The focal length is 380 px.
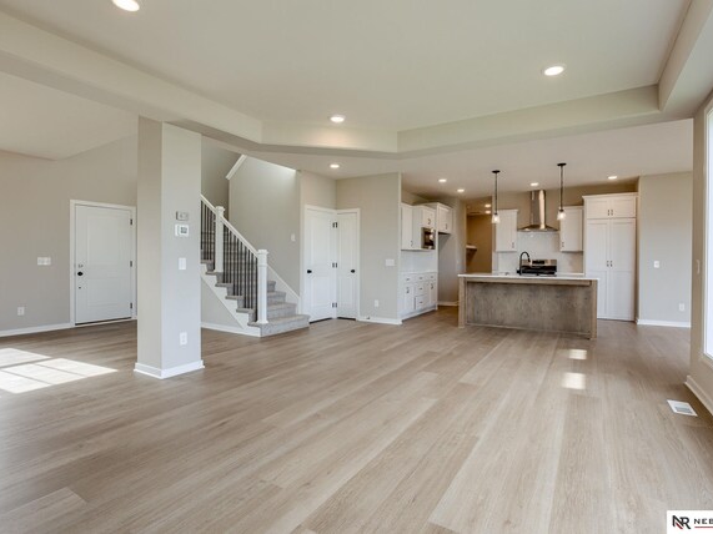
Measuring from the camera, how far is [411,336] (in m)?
5.72

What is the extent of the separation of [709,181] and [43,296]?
856cm

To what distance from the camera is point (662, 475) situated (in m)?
2.05

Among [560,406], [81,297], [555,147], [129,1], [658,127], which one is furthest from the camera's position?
[81,297]

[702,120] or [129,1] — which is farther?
[702,120]

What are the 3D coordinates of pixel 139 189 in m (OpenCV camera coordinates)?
(-2.24, -0.81, 3.91)

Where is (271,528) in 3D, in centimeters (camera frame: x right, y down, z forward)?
(-37, 114, 165)

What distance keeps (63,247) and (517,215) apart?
29.3ft

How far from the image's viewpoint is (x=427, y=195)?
9.25m

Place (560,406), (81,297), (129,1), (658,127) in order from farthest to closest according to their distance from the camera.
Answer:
(81,297) → (658,127) → (560,406) → (129,1)

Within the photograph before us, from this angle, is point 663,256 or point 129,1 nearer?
point 129,1

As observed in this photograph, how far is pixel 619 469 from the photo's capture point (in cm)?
211

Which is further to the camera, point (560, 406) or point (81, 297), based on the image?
point (81, 297)

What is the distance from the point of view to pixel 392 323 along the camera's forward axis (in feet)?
22.0

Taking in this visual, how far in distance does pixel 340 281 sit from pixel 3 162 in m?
5.57

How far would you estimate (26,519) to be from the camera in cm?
171

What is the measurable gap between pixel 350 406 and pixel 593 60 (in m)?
3.60

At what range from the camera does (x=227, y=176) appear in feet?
26.3

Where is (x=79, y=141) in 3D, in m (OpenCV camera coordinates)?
(-3.87, -1.75, 5.28)

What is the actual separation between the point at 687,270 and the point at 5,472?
8995 mm

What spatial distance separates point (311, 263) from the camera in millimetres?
6865

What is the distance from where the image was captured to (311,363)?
13.9ft

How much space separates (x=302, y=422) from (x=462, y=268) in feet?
26.7
